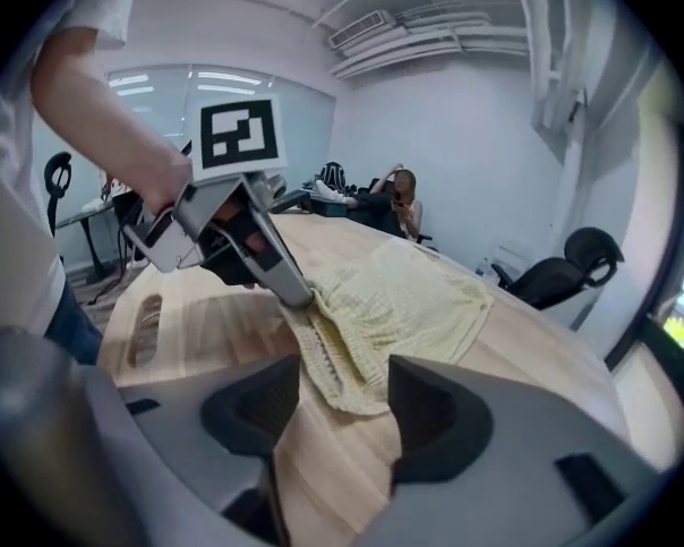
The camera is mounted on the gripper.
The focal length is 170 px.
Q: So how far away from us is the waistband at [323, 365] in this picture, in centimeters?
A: Roughly 13.6 cm.
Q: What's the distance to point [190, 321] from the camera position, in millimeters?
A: Roughly 147 mm.
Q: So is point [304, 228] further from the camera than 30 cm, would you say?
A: Yep.
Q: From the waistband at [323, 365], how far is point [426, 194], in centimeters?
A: Roughly 208.0 cm.
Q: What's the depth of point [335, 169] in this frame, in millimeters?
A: Roughly 2001 mm.
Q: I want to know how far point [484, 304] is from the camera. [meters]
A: Roughly 0.265 m.
